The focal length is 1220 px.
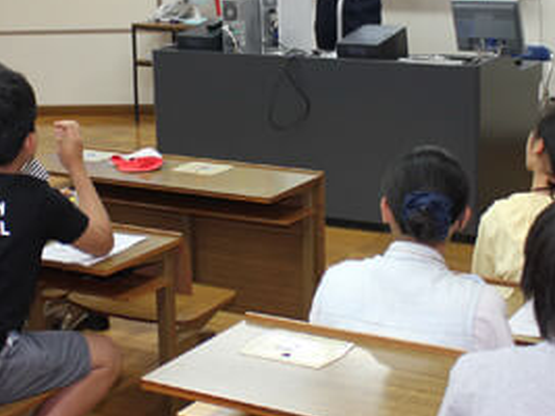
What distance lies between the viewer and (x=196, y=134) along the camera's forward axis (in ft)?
20.2

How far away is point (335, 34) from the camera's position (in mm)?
6781

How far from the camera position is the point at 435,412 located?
2183 mm

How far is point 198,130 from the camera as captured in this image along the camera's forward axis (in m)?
6.14

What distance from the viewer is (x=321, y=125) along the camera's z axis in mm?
5809

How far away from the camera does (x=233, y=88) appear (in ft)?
19.6

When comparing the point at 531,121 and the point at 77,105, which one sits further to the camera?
the point at 77,105

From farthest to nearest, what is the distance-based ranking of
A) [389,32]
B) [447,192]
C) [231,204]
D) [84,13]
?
1. [84,13]
2. [389,32]
3. [231,204]
4. [447,192]

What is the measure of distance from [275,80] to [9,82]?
2880 millimetres

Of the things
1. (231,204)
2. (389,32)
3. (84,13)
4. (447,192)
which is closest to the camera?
(447,192)

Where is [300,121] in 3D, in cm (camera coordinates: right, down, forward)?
(11, -41, 585)

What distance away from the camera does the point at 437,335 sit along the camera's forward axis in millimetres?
2499

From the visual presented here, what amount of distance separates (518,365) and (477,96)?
3.86 m

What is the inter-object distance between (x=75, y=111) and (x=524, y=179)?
3948 mm

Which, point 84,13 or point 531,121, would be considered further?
point 84,13

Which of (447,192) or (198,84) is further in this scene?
(198,84)

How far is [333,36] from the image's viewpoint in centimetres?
682

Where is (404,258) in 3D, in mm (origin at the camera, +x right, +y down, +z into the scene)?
(258, 102, 2531)

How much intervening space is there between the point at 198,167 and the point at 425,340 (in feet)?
6.28

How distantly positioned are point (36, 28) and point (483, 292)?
6.72m

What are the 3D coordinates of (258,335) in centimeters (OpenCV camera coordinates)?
(-4, 26, 256)

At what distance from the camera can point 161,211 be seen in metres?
4.40

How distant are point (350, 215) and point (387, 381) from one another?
354 cm
